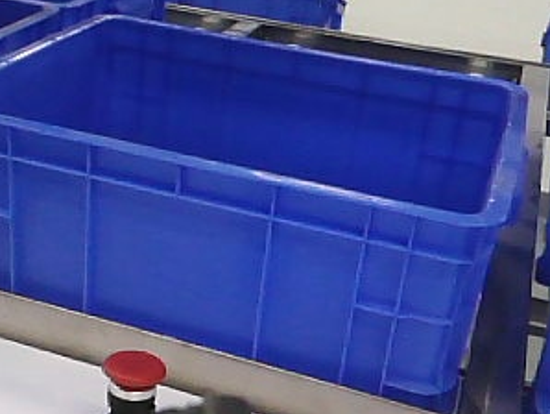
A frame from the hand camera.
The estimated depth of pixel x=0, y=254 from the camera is 27.3 in.
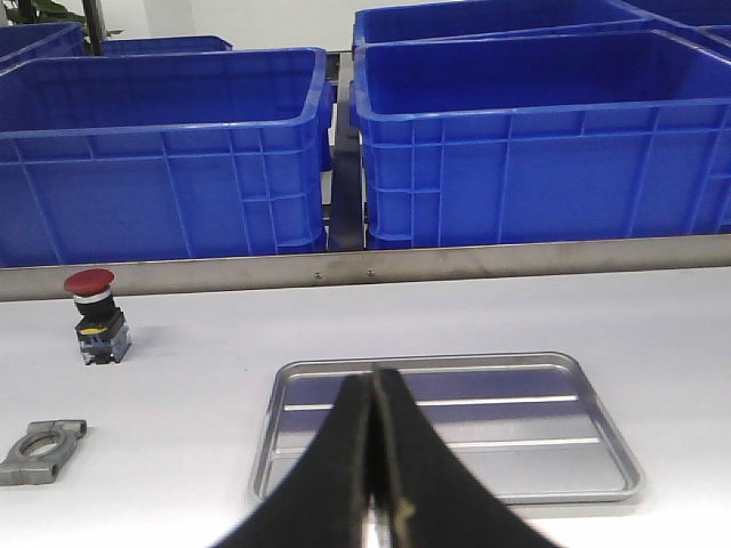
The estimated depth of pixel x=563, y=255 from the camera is 23.7 in.
